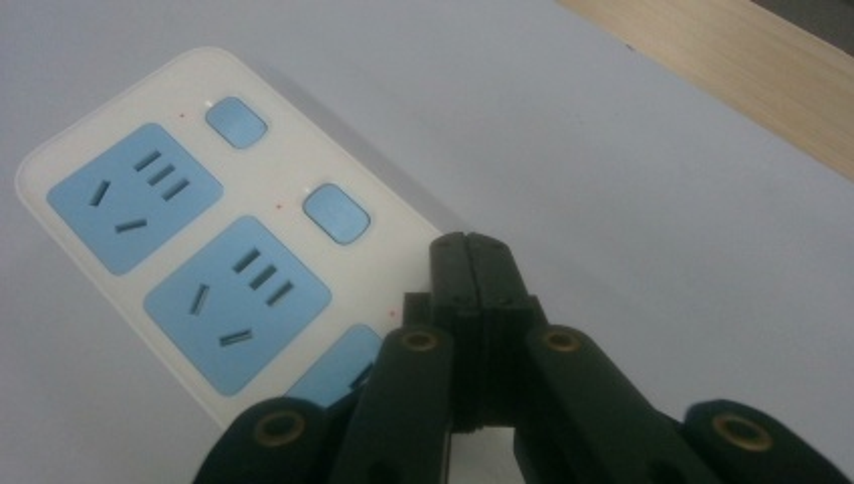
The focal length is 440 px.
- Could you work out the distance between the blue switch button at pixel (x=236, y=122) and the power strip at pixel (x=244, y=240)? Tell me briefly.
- 37 mm
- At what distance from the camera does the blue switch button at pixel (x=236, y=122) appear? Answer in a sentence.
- I'd say 125 mm.
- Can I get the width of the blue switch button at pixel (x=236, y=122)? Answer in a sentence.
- I'd put it at 11 mm.
